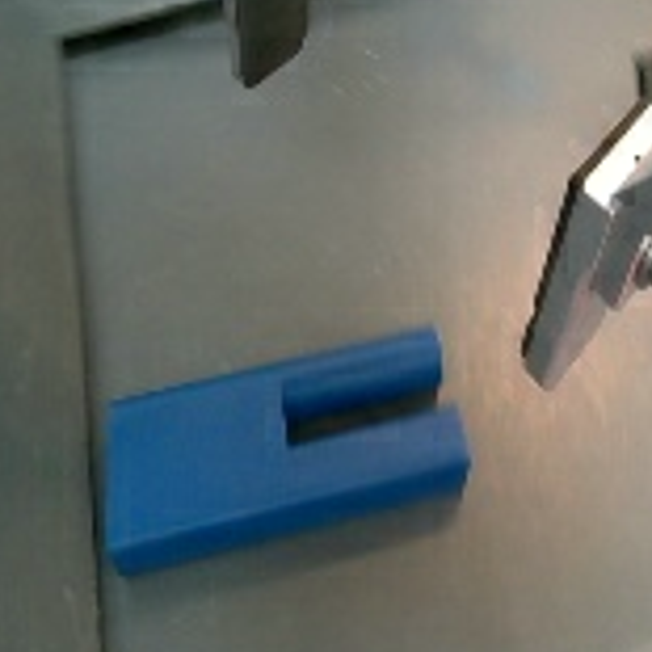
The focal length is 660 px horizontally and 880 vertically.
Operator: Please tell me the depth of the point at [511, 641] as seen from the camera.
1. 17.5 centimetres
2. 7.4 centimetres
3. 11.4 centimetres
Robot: 1.
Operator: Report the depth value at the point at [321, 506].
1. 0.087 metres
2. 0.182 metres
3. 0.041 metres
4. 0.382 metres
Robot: 2.
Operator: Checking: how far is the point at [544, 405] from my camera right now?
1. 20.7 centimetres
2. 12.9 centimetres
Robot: 1.
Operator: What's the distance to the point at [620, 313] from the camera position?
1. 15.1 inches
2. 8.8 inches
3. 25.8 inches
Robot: 2.
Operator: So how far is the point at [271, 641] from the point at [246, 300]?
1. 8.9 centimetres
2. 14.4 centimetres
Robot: 1.
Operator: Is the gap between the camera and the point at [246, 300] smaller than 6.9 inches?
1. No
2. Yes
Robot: 1.
